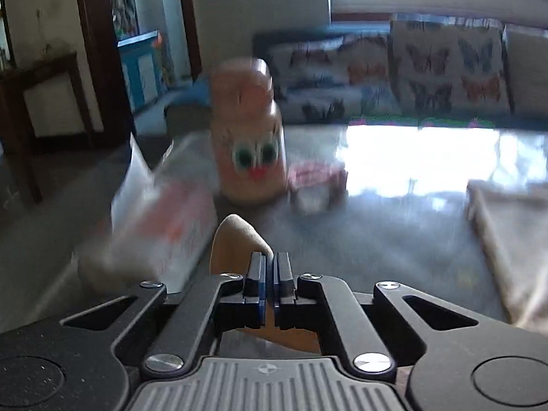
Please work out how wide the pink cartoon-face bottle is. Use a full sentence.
Measured across, the pink cartoon-face bottle comes to 7.8 centimetres.
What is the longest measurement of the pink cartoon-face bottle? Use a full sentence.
The true length of the pink cartoon-face bottle, not its pixel size, is 16.3 centimetres.
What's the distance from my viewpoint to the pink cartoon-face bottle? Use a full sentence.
The camera's distance to the pink cartoon-face bottle comes out to 37.3 centimetres.
